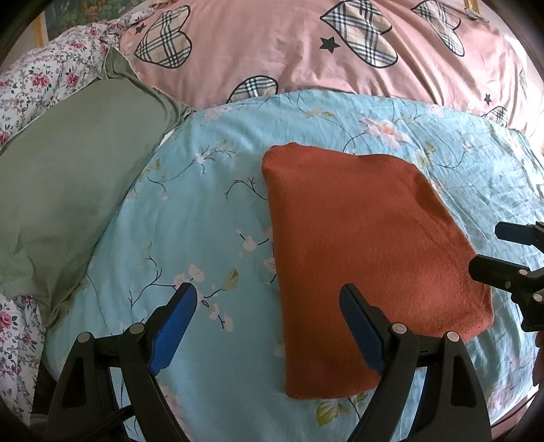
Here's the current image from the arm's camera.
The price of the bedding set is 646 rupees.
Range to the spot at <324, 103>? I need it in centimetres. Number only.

42.9

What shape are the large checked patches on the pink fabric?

The checked patches are heart-shaped.

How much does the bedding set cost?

646 rupees

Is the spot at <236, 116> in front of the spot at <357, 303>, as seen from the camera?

no

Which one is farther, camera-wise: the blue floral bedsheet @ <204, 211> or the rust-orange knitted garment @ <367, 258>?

blue floral bedsheet

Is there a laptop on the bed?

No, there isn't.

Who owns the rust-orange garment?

The photo can't show that.

